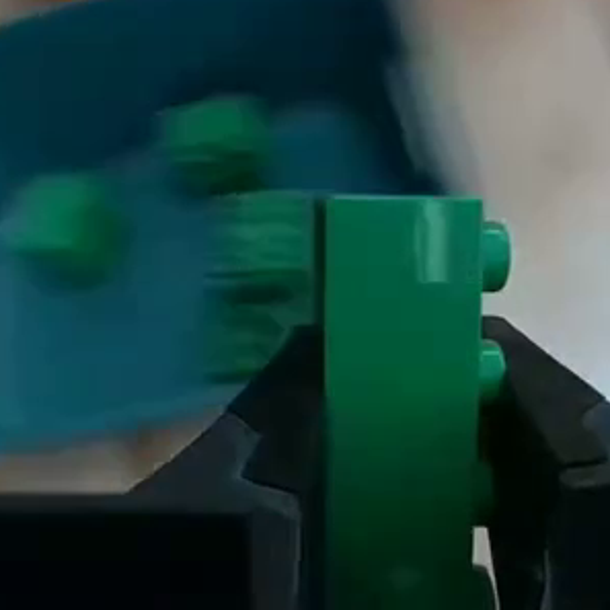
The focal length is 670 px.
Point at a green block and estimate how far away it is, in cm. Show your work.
Pixel: (62, 222)
Endpoints: (42, 270), (91, 177)
Apparent size = sqrt((91 - 42)^2 + (270 - 177)^2) = 105 px
Real size ≈ 4.4 cm
Distance = focal length * real size / apparent size = 670 * 4.4 / 105 = 28.1 cm
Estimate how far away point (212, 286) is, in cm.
26.6
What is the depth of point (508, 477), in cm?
7.4
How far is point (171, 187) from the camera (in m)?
0.29
